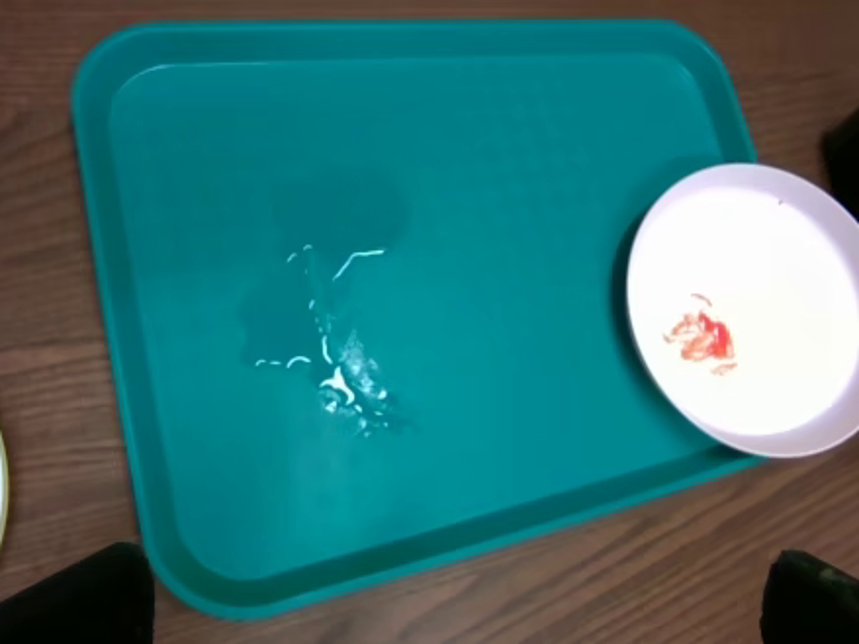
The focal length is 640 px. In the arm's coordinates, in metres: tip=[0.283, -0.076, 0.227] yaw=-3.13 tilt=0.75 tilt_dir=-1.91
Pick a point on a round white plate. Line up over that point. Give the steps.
Round white plate: pixel (758, 273)
Spot straight below the gripper: (311, 530)
Offset right in the image ≈ 0.278 m
Offset up in the image ≈ 0.164 m
Image right, in the arm's axes = (cos(yaw), sin(yaw)) = (cos(-3.13), sin(-3.13)) = (-1.000, -0.012)
Image up, in the arm's axes = (-sin(yaw), cos(yaw)) = (0.012, -1.000)
Move = offset right × image right + offset up × image up = 0.278 × (-1.000, -0.012) + 0.164 × (0.012, -1.000) = (-0.276, -0.167) m
Target = tip + move = (0.283, -0.076) + (-0.276, -0.167) = (0.007, -0.243) m
Distance to move = √((-0.276)² + (-0.167)²) = 0.323 m
Lined up already (within 0.02 m)? 0.323 ≥ 0.02, so no
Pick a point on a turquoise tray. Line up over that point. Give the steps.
Turquoise tray: pixel (370, 184)
Spot straight below the gripper: (311, 530)
Offset right in the image ≈ 0.021 m
Offset up in the image ≈ 0.189 m
Image right, in the arm's axes = (cos(yaw), sin(yaw)) = (cos(-3.13), sin(-3.13)) = (-1.000, -0.012)
Image up, in the arm's axes = (-sin(yaw), cos(yaw)) = (0.012, -1.000)
Move = offset right × image right + offset up × image up = 0.021 × (-1.000, -0.012) + 0.189 × (0.012, -1.000) = (-0.019, -0.189) m
Target = tip + move = (0.283, -0.076) + (-0.019, -0.189) = (0.264, -0.265) m
Distance to move = √((-0.019)² + (-0.189)²) = 0.190 m
Lined up already (within 0.02 m)? 0.190 ≥ 0.02, so no
